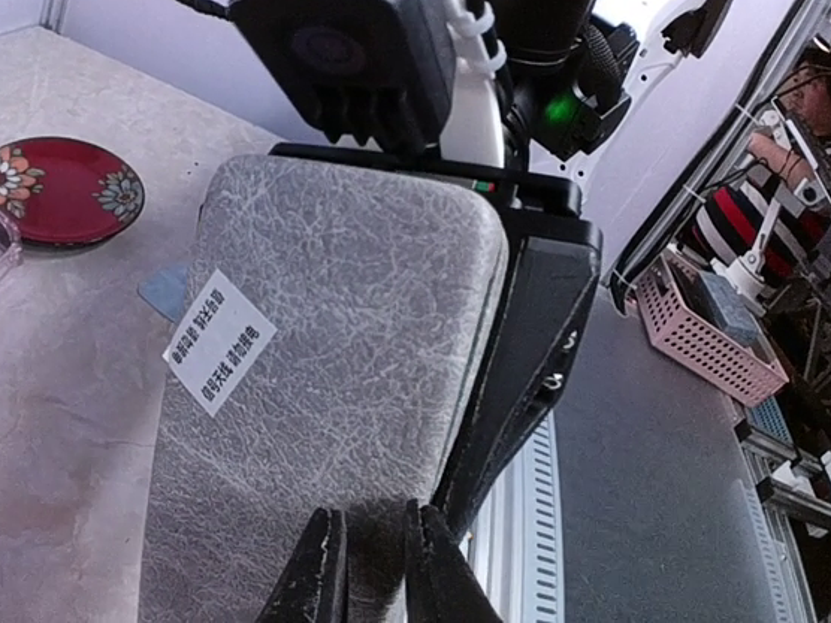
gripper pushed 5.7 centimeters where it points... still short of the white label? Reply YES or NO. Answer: NO.
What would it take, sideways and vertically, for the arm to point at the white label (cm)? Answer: 3.2 centimeters to the left; 2.5 centimeters up.
